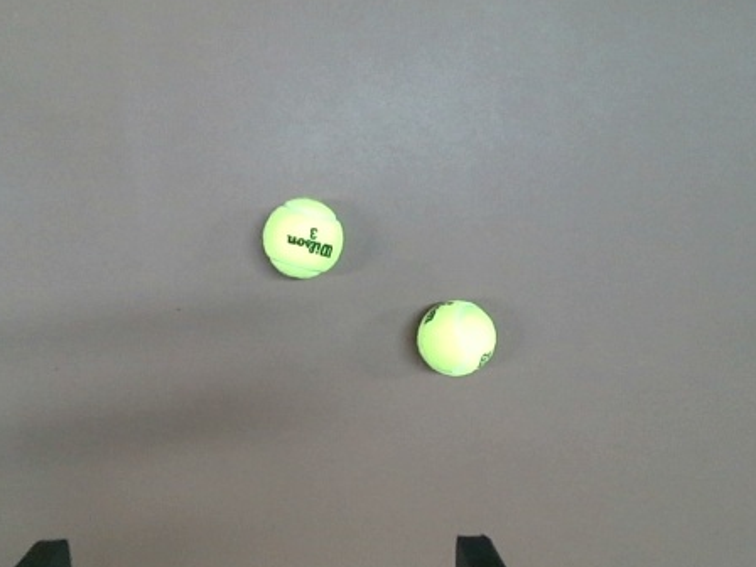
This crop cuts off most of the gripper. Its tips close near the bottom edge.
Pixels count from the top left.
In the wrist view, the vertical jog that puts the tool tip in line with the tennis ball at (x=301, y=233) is 80 mm up.
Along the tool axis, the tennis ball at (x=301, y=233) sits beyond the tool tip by 389 mm.
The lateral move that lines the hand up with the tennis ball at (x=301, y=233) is 9 mm right.
